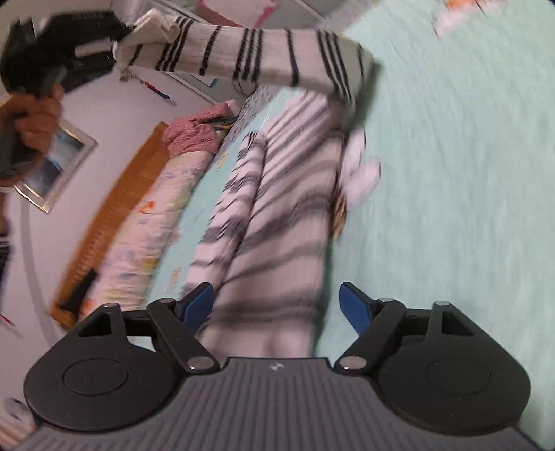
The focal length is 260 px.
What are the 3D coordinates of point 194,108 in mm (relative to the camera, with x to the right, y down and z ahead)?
(-881, -1221, 2381)

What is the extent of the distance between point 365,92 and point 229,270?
25.6 cm

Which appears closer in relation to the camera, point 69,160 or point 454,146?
point 454,146

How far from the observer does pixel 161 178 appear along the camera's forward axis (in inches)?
50.66

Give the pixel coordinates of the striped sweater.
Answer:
(277, 207)

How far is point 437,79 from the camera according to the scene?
155mm

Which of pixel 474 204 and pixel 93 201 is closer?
pixel 474 204

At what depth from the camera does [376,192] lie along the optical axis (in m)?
0.163

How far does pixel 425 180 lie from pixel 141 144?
227.3cm

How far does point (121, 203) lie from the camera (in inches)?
60.17

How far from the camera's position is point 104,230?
1.406 metres

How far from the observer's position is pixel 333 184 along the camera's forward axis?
213 mm

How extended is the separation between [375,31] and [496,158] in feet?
1.311

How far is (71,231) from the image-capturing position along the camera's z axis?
136.5cm

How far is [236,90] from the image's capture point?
2.363 m

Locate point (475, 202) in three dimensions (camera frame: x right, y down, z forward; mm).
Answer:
(94, -11, 97)

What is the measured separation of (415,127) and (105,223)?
5.809 feet

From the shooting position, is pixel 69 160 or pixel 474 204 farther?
pixel 69 160
